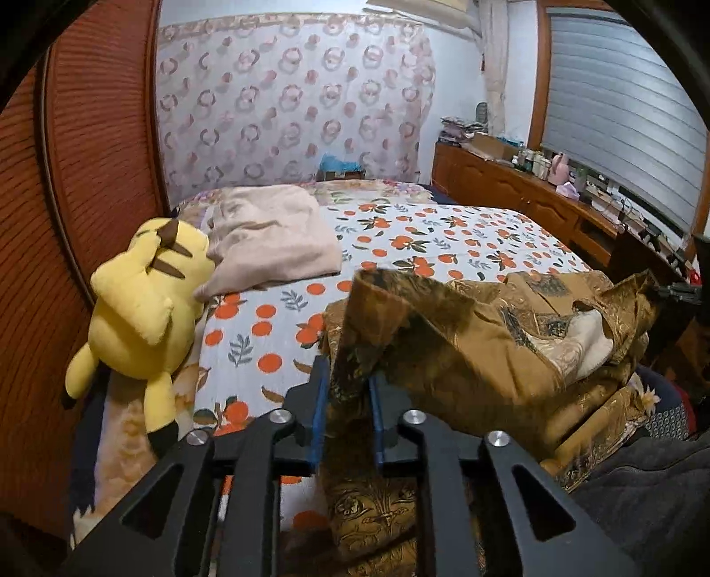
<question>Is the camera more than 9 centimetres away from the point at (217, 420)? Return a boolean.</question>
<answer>True</answer>
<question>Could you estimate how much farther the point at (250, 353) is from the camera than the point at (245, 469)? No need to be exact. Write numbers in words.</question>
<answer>Eighteen centimetres</answer>
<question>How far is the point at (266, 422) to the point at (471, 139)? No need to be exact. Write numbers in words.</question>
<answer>Two hundred thirty-one centimetres</answer>
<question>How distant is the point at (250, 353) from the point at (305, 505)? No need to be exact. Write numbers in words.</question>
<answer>Fourteen centimetres</answer>
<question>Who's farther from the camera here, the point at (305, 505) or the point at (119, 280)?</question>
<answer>The point at (119, 280)</answer>
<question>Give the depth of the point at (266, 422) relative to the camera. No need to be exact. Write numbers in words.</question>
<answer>Seven centimetres</answer>
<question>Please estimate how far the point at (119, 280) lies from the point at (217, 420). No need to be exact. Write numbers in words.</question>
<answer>Thirty-six centimetres</answer>
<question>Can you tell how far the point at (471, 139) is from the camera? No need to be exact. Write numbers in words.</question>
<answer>One hundred seventy-three centimetres</answer>
